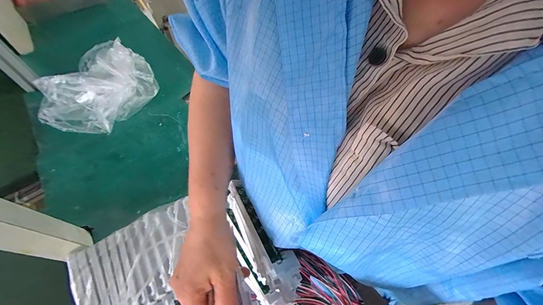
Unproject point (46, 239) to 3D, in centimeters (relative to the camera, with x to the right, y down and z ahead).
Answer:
(-33.1, 12.8, 34.0)

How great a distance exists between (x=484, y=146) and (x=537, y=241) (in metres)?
0.067

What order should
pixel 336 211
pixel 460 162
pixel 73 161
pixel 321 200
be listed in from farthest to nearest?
pixel 73 161, pixel 321 200, pixel 336 211, pixel 460 162

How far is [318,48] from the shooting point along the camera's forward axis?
151mm

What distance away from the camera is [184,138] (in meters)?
0.572

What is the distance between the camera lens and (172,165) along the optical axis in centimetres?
54.4

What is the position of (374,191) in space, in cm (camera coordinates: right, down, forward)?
(5.6, 2.1, 12.6)

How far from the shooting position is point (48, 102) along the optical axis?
60.9 centimetres

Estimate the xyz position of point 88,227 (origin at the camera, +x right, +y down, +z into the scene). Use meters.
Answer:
(-0.346, 0.142, 0.438)

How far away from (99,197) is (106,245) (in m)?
0.142

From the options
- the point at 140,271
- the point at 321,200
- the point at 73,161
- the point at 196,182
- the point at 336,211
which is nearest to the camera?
the point at 336,211

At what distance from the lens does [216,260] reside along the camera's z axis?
236mm

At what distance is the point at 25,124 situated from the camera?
25.63 inches

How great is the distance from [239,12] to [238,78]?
57 mm

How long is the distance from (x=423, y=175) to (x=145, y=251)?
0.384m

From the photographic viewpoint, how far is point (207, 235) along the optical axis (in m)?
0.241

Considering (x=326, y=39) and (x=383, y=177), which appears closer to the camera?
(x=383, y=177)

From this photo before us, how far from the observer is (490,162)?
0.101 meters

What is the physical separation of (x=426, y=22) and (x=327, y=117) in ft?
0.245

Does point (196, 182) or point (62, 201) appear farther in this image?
point (62, 201)

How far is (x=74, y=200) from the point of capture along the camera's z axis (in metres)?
0.476

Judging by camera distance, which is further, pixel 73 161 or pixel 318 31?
pixel 73 161

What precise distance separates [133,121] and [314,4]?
608mm
